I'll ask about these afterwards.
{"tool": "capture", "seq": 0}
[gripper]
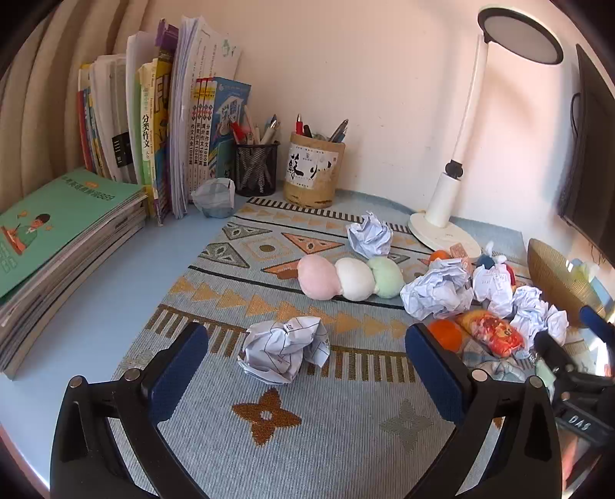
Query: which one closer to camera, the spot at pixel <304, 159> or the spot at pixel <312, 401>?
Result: The spot at pixel <312, 401>
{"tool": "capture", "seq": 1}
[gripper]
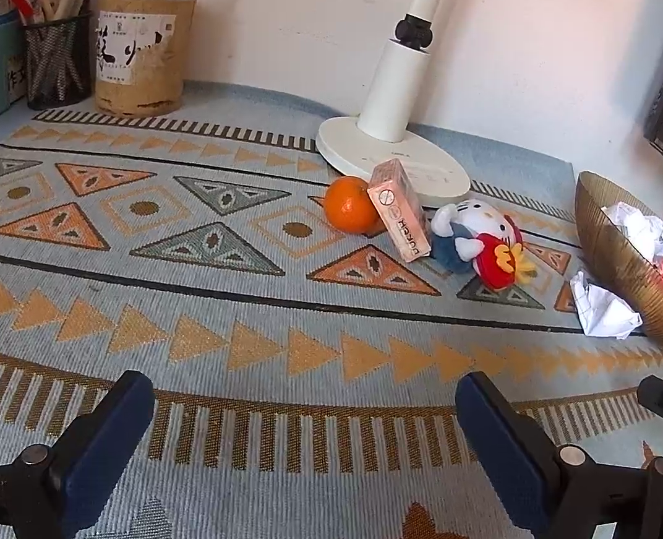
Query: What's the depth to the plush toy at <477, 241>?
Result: Roughly 23.5 cm
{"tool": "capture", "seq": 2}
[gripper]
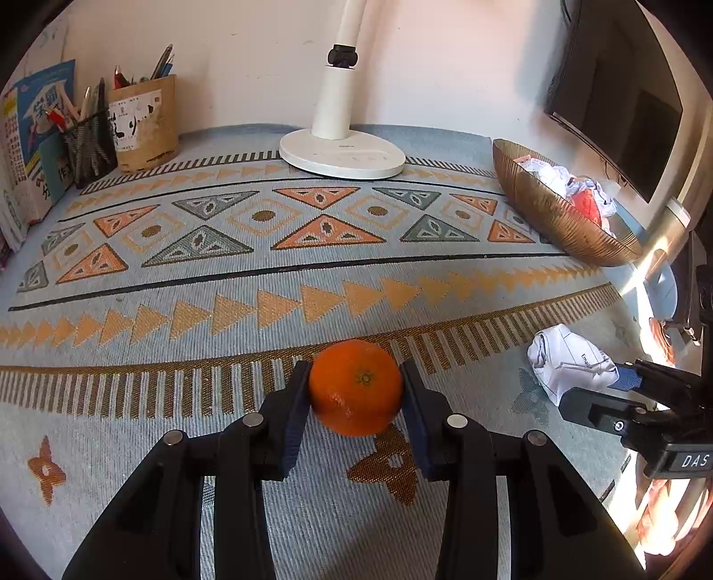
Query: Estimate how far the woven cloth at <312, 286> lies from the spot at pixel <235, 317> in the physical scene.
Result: Roughly 5.0 cm
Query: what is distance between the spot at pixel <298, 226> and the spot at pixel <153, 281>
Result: Roughly 11.5 cm
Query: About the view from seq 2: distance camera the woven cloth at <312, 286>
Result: Roughly 16.7 cm
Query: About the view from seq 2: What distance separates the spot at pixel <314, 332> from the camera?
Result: Roughly 14.6 cm
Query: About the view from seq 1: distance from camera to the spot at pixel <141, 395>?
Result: Roughly 9.0 cm
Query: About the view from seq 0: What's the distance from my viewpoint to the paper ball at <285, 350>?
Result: Roughly 12.9 cm
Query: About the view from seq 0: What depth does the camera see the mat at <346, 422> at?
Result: Roughly 12.8 cm
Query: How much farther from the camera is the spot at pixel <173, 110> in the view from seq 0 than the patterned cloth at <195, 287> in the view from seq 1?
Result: 3.6 cm
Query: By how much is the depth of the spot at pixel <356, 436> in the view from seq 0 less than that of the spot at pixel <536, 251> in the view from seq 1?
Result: 20.6 cm
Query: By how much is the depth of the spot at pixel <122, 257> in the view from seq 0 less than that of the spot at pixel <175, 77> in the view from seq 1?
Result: 8.7 cm
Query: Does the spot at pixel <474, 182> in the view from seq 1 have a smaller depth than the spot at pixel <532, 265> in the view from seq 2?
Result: No
